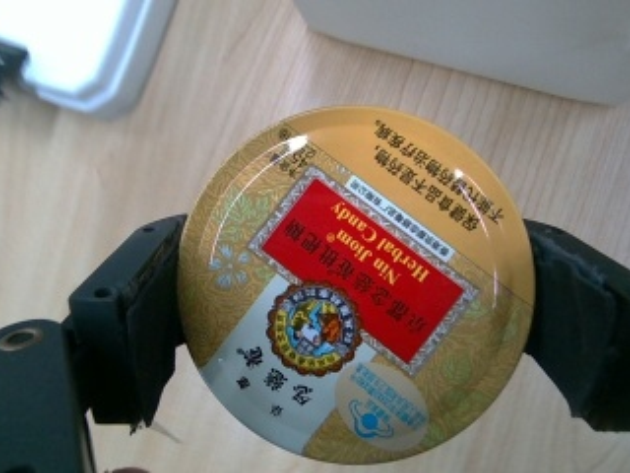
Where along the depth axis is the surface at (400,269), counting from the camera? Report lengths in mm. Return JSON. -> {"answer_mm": 82}
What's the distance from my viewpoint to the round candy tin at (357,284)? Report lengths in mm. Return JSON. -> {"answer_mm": 83}
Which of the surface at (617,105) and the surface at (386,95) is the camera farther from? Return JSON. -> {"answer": "surface at (386,95)"}
